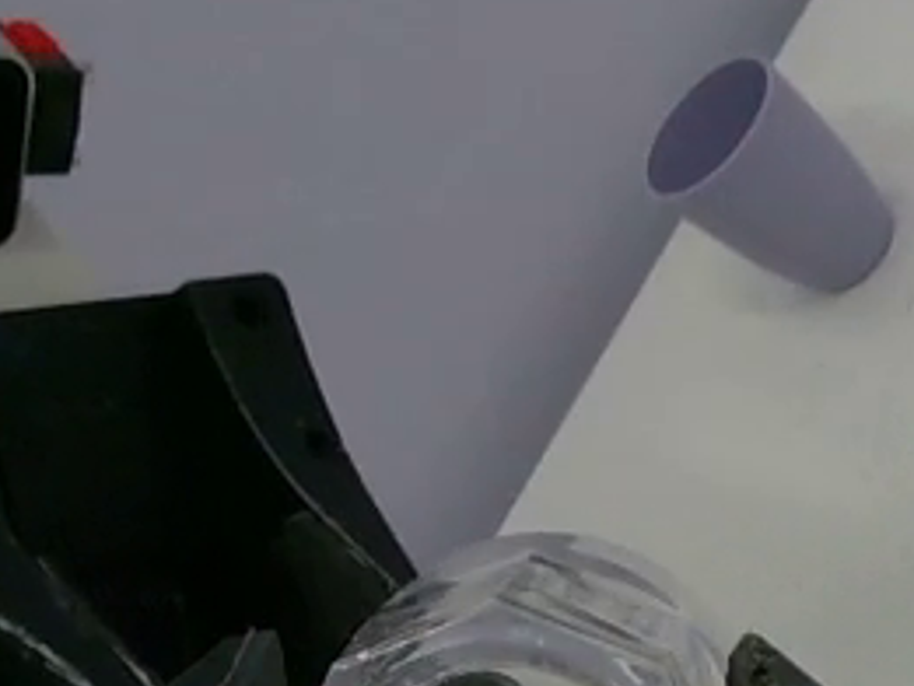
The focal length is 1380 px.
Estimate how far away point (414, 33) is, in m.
0.752
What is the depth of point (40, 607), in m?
0.204
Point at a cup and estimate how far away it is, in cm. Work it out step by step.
Location: (747, 162)
Opposite edges: (682, 98), (863, 278)
Size in pixels = sqrt((863 - 682)^2 + (278 - 98)^2) = 255 px
Actual size: about 11.9 cm
Distance = focal length * actual size / size in pixels = 1380 * 11.9 / 255 = 64.4 cm
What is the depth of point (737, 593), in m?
0.619
